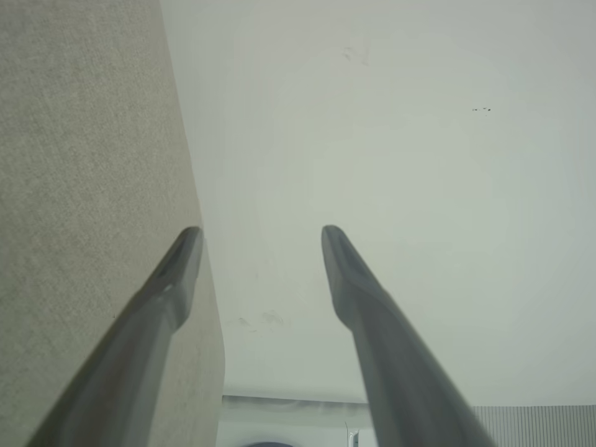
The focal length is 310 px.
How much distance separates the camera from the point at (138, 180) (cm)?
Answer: It's about 24.0 cm away.
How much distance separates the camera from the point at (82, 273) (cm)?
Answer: Roughly 17.4 cm from the viewpoint.
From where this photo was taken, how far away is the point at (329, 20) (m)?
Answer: It's 0.482 m away.
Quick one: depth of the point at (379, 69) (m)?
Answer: Looks like 0.533 m.
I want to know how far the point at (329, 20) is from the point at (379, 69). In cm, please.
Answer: It's about 11.9 cm.
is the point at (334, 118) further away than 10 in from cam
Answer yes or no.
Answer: Yes
